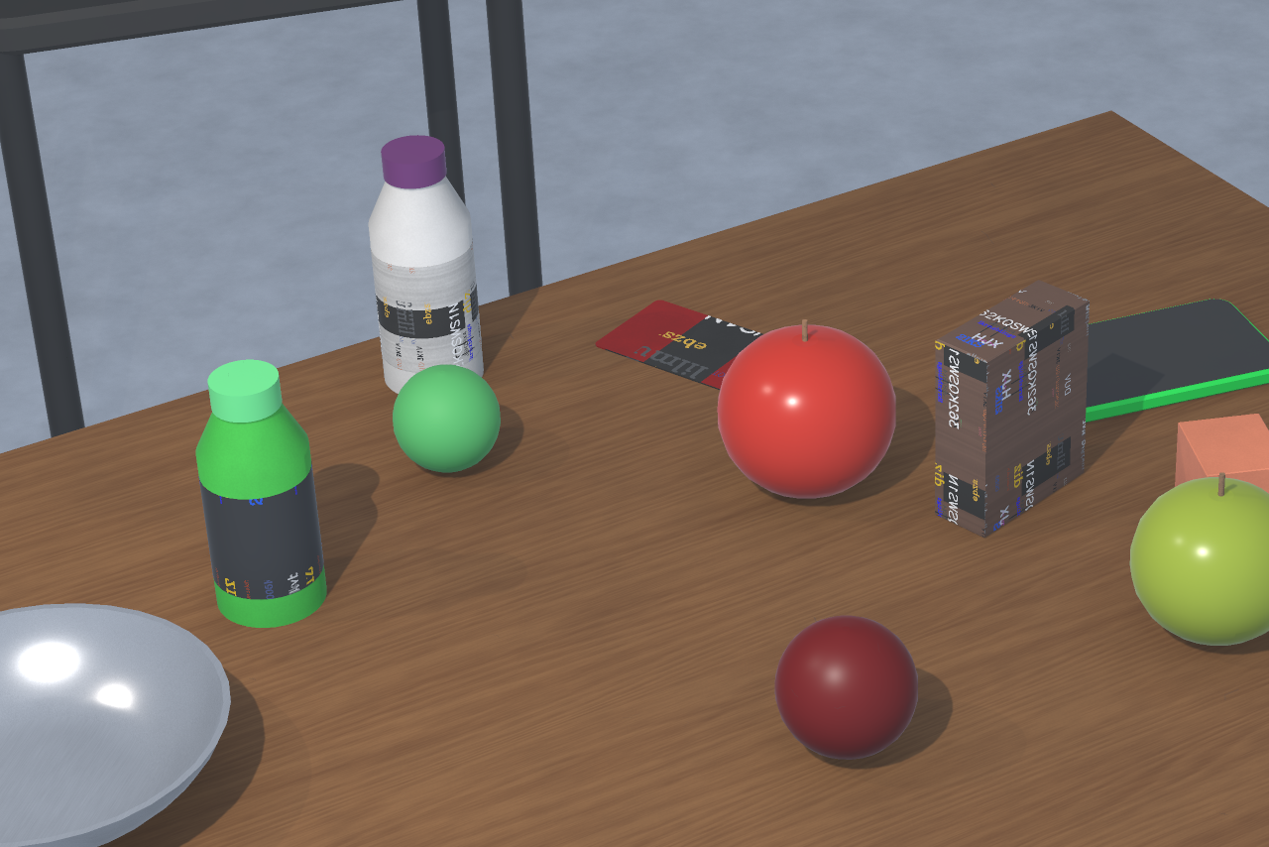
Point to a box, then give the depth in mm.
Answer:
[1010,407], 1379 mm

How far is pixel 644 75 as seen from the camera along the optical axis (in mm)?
3248

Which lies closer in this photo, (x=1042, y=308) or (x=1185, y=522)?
(x=1185, y=522)

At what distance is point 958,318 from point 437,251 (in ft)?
0.88

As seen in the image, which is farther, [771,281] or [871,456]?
[771,281]

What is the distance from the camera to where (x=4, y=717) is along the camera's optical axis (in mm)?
1313

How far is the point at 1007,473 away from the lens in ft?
4.58

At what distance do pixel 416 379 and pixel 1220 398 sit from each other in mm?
380

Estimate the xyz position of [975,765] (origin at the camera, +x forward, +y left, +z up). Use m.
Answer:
(1.265, -0.137, -0.137)

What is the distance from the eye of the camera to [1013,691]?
1306 mm

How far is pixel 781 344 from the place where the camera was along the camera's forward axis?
1.41 meters

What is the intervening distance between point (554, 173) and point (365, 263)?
240 millimetres

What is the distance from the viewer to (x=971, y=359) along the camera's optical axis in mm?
1360

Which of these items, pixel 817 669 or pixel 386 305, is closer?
pixel 817 669

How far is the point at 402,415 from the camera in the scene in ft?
4.75

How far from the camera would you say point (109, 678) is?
1.32m

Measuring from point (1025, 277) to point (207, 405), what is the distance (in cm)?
41.7

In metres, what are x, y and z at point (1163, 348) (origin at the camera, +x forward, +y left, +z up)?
(1.518, -0.255, 0.036)
